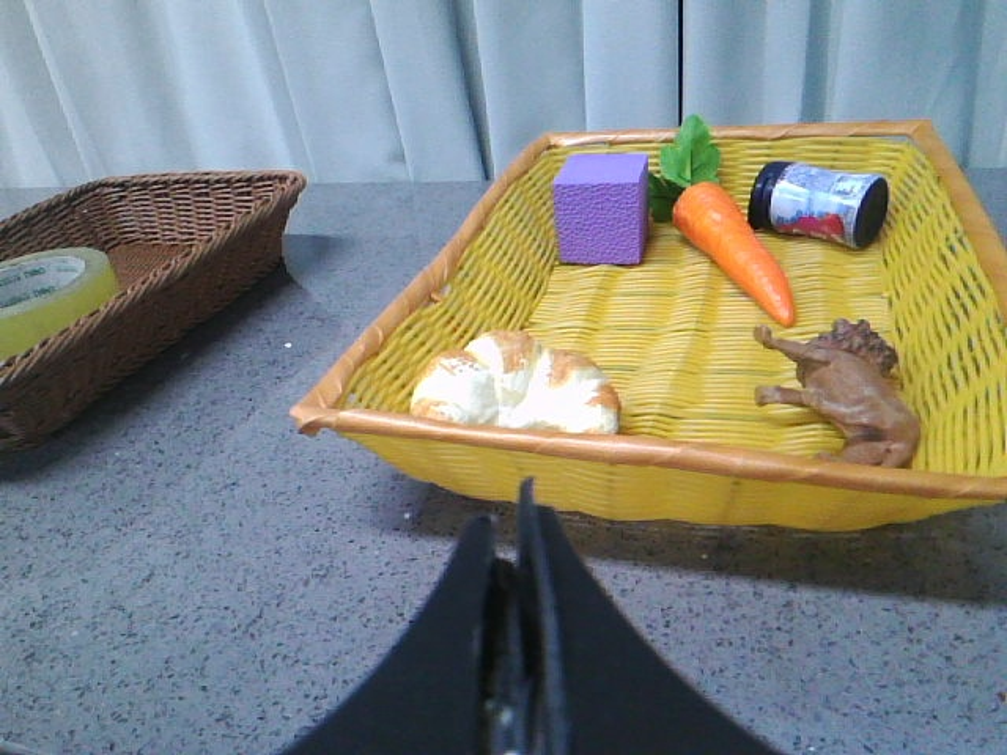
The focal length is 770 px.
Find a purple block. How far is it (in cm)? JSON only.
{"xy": [600, 189], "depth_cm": 51.6}
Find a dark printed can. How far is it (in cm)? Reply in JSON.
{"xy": [798, 197], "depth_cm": 52.4}
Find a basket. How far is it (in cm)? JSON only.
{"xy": [697, 455], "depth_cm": 27.7}
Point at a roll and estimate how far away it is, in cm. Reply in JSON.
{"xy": [51, 287], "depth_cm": 52.1}
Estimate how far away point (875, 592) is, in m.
0.30
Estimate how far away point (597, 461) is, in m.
0.29
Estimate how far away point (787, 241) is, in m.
0.55
